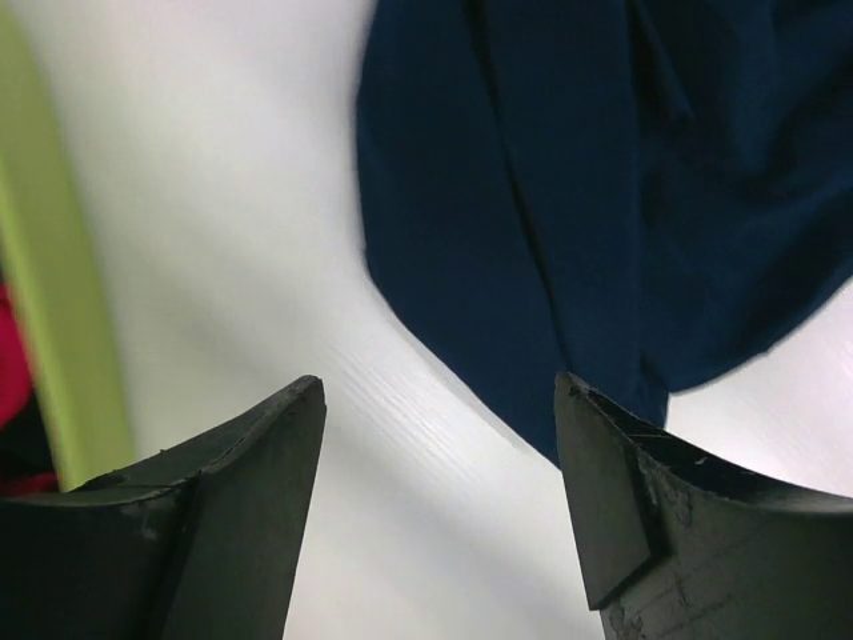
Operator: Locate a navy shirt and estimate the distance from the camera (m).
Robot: (587, 200), 0.262 meters
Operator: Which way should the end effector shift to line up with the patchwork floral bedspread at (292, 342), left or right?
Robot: I don't see the patchwork floral bedspread anywhere in the frame.
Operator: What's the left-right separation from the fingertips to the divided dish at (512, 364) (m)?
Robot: I can't find the divided dish in this picture.
